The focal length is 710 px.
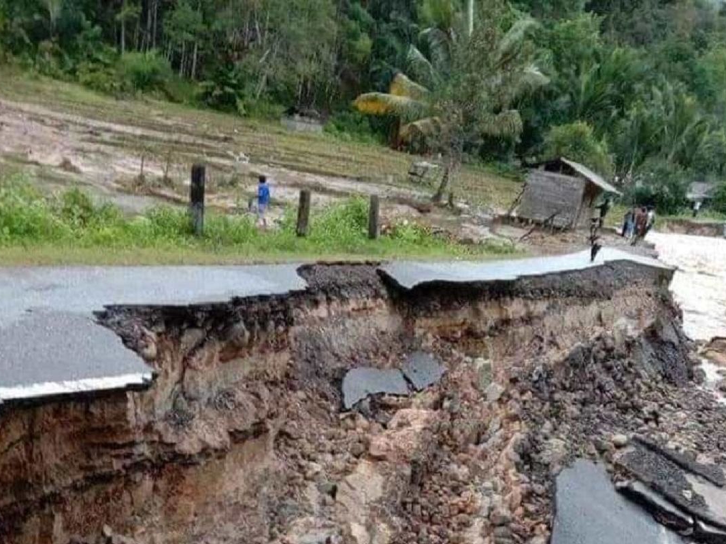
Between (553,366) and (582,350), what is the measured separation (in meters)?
1.24

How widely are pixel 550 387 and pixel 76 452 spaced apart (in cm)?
821

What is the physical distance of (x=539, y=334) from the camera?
12288 millimetres

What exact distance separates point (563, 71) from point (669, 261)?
19894 mm

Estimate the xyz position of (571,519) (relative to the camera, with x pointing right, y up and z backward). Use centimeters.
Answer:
(242, -286, -822)

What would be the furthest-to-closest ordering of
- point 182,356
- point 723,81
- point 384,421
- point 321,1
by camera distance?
point 723,81, point 321,1, point 384,421, point 182,356

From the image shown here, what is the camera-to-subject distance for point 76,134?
77.3ft

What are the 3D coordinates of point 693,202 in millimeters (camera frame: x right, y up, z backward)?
(22476, 4693, -48256)

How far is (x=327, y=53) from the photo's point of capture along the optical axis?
145 ft

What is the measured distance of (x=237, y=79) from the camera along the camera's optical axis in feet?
135

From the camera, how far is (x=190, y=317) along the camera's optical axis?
6.73 metres

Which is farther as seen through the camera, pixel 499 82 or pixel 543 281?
pixel 499 82

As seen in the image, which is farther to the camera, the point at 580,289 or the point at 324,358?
the point at 580,289

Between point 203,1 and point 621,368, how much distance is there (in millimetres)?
36585

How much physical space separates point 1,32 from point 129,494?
38.8 m

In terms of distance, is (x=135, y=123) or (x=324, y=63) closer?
(x=135, y=123)

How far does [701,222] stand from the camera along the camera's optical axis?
139 ft

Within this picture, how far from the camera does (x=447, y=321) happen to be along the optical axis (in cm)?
1058

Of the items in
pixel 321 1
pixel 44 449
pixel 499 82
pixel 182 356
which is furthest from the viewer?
pixel 321 1

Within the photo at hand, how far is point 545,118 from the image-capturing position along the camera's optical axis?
4413 centimetres

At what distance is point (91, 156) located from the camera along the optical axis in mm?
20188

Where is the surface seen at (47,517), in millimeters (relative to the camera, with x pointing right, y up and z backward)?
(-2158, -1677, -4889)

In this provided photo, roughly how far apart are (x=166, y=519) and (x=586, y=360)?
9006 mm
